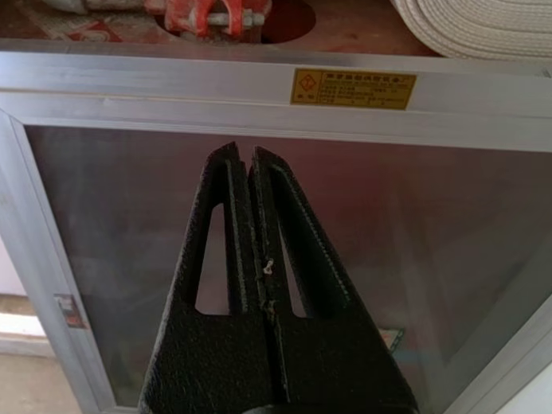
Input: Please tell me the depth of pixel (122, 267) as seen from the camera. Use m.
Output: Around 0.608 m.
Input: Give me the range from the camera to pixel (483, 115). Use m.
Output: Around 0.433 m.
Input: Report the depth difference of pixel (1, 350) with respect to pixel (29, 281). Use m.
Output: Around 0.559 m.
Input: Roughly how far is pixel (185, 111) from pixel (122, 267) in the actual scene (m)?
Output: Around 0.260 m.
